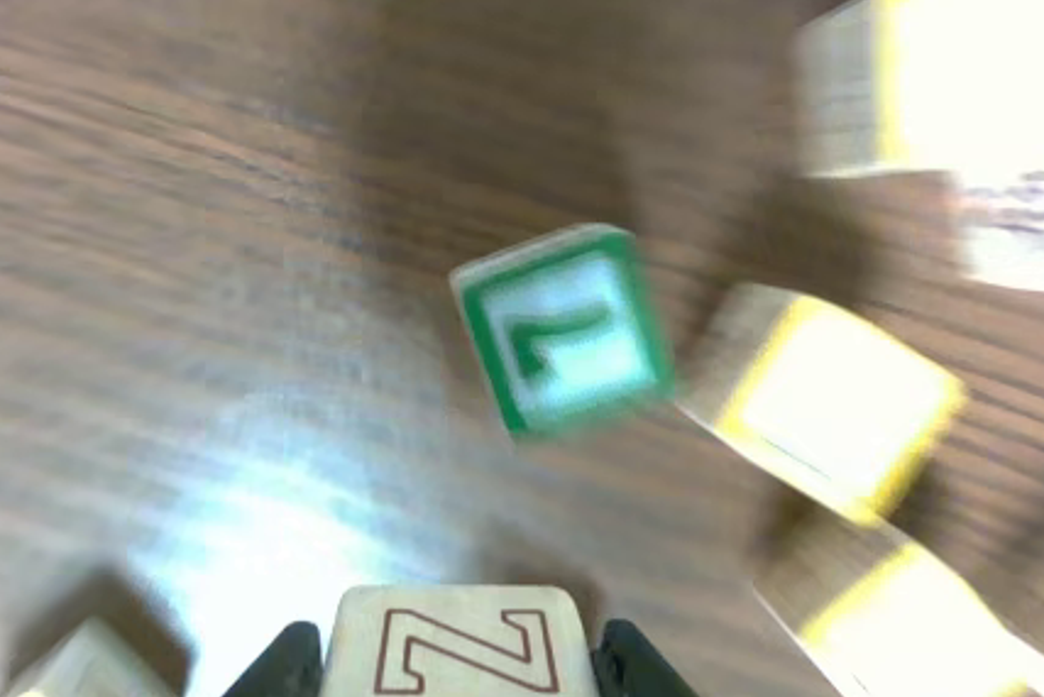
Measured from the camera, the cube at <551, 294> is 13.2 cm away.
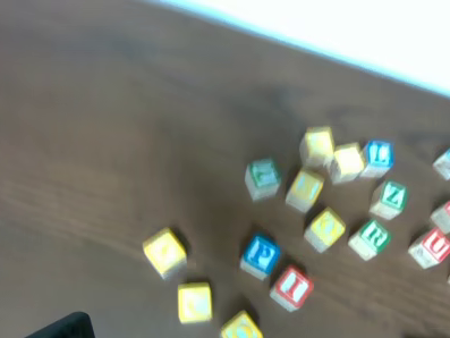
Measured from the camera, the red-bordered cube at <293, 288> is 36.7 cm away.
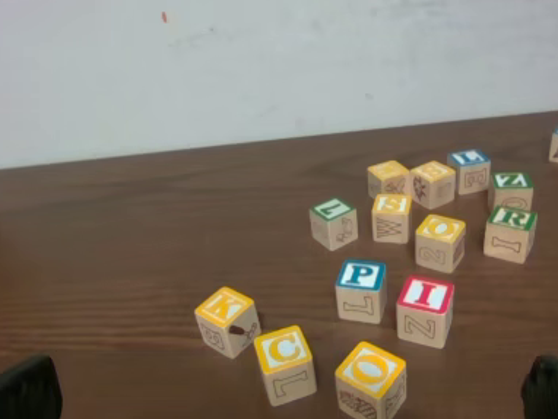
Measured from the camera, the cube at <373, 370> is 25.8 cm away.
